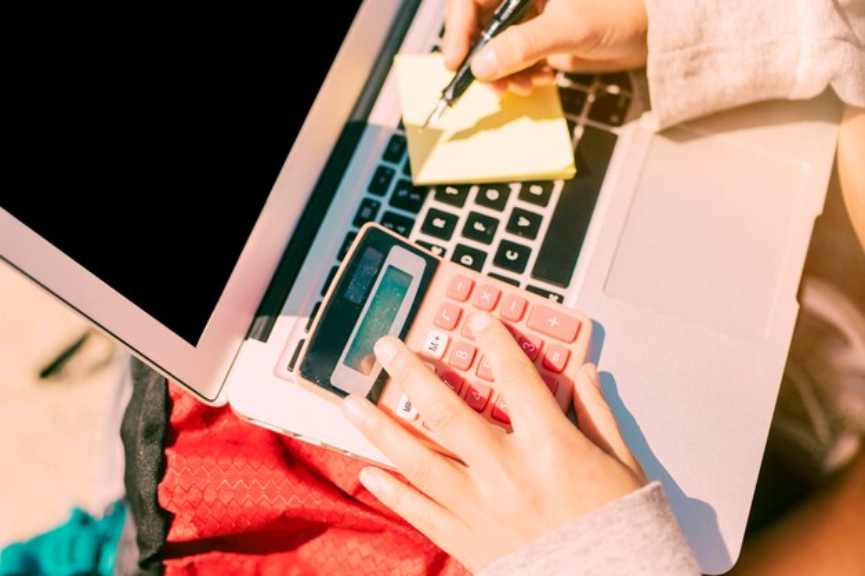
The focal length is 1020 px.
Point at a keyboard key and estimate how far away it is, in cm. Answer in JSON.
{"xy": [575, 209], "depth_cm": 53.1}
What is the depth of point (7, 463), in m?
0.65
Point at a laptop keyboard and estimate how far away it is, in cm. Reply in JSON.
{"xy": [505, 209], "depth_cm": 52.8}
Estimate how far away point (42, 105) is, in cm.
42.2
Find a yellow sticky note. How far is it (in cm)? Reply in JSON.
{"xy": [481, 130], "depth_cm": 54.4}
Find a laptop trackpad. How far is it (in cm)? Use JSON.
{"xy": [708, 234], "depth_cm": 52.8}
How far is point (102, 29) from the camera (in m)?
0.43
